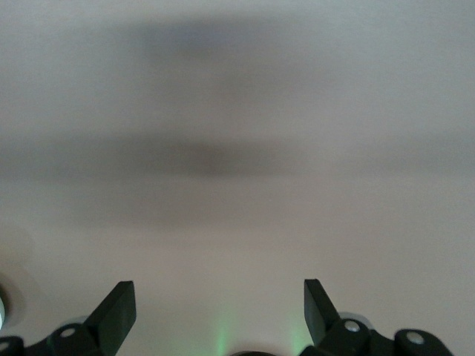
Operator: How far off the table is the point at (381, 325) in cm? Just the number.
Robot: 0.0
